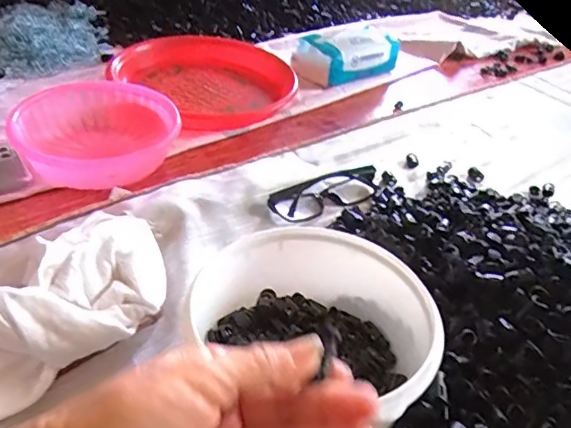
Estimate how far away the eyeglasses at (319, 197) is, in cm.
54.4
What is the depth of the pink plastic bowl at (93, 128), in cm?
58.3
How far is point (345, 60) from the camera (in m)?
0.780
